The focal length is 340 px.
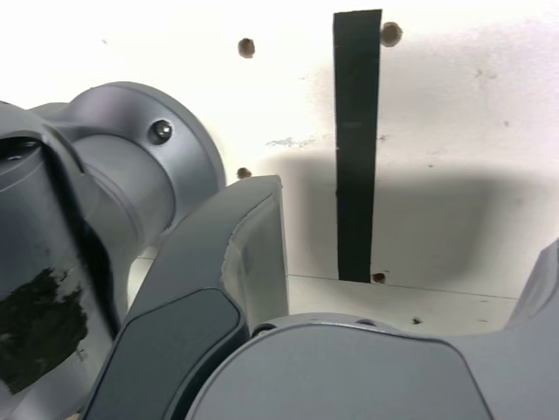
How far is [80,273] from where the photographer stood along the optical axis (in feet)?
0.42

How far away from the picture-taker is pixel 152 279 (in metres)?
0.08

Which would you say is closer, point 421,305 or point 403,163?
point 403,163

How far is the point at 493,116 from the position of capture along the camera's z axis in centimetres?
14.9

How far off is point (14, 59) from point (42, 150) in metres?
0.13

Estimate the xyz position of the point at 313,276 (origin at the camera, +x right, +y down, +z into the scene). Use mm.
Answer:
(24, 43, 223)

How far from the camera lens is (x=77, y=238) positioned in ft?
0.42

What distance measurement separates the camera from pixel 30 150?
0.11 m

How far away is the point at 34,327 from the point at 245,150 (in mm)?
122

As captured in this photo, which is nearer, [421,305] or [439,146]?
[439,146]

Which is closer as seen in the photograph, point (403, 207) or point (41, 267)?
point (41, 267)

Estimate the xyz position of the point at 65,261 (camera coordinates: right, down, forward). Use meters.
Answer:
(-0.077, 0.018, 0.122)

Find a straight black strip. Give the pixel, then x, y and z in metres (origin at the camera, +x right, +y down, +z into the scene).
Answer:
(356,149), at (0.040, -0.031, 0.172)

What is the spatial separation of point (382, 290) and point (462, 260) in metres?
0.05

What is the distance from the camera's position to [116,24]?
169mm

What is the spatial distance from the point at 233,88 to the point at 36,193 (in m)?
0.10

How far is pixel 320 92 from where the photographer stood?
162 mm

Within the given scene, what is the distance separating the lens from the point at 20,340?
0.366ft
